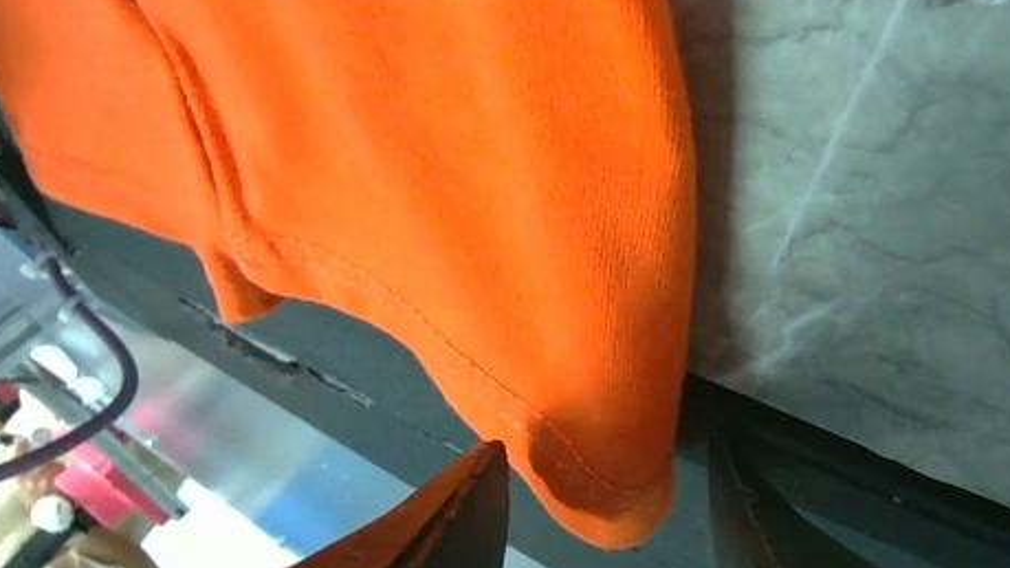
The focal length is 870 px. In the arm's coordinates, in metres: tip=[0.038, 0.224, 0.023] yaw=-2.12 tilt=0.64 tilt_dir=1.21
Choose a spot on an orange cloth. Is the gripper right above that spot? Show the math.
Orange cloth: pixel (357, 62)
Going straight down, the gripper lands at: (605, 461)
Error right in the picture ≈ -0.047 m
Error up in the picture ≈ 0.057 m
Picture right, in the arm's axes = (cos(yaw), sin(yaw)) = (cos(-2.12), sin(-2.12)) = (-0.522, -0.853)
Picture up, in the arm's axes = (-sin(yaw), cos(yaw)) = (0.853, -0.522)
Move = error right * picture right + error up * picture up = -0.047 * (-0.522, -0.853) + 0.057 * (0.853, -0.522) = (0.073, 0.010) m
Target = tip + move = (0.038, 0.224) + (0.073, 0.010) = (0.111, 0.234) m
Distance to move = sqrt(0.073^2 + 0.010^2) = 0.074 m
Lined up (within 0.02 m)? 0.074 >= 0.02, so no
